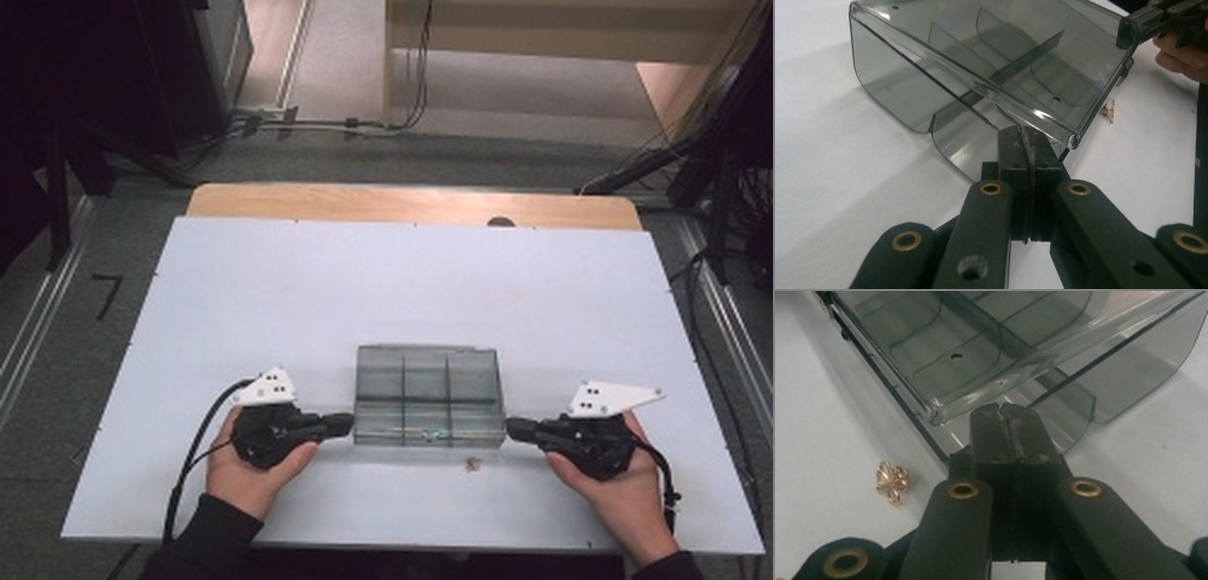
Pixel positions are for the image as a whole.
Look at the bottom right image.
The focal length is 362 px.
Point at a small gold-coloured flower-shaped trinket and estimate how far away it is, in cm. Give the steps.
Pixel: (893, 481)
Edge pixels: (886, 496), (897, 466)
Span in pixels = sqrt((897 - 886)**2 + (496 - 466)**2) = 32 px
Actual span ~ 1.3 cm
Distance = focal length * actual span / span in pixels = 362 * 1.3 / 32 = 14.7 cm
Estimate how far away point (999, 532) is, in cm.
8.1
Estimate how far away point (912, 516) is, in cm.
14.8
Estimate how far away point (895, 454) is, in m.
0.17
